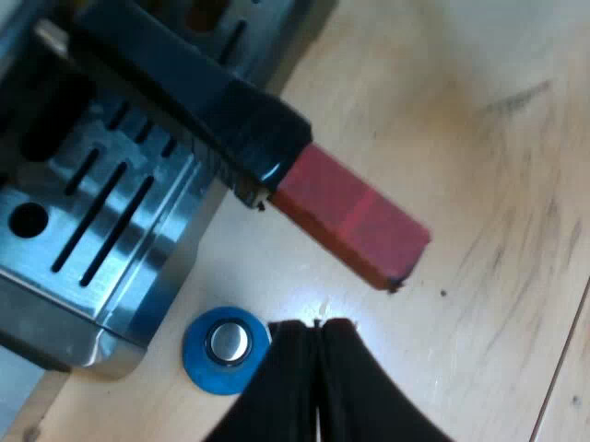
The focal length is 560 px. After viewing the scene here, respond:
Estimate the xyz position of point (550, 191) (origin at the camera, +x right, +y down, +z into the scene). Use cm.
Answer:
(17.4, -3.1, 39.4)

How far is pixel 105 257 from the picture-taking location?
0.284 m

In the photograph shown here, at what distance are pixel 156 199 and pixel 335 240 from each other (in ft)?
0.521

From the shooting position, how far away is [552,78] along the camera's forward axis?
418mm

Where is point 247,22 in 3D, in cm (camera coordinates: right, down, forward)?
(-3.2, -12.3, 32.5)

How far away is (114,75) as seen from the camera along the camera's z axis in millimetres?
181

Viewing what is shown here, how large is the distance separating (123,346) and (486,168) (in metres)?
0.264

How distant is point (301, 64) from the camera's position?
387mm

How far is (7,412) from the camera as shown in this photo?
26.4cm

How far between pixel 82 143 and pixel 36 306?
0.284 feet

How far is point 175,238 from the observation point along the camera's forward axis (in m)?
0.295

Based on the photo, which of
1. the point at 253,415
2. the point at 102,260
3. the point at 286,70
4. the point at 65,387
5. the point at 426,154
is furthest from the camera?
the point at 426,154

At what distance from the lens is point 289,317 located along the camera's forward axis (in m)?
0.344

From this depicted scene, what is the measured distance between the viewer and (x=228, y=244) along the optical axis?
349 millimetres

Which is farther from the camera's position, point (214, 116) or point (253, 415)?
point (214, 116)

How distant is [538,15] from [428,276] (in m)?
0.229

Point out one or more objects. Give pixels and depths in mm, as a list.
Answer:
- slotted drip tray (101,212): 289 mm
- blue tamper (226,348): 269 mm
- wooden table (479,138): 396 mm

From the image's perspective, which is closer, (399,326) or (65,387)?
(65,387)
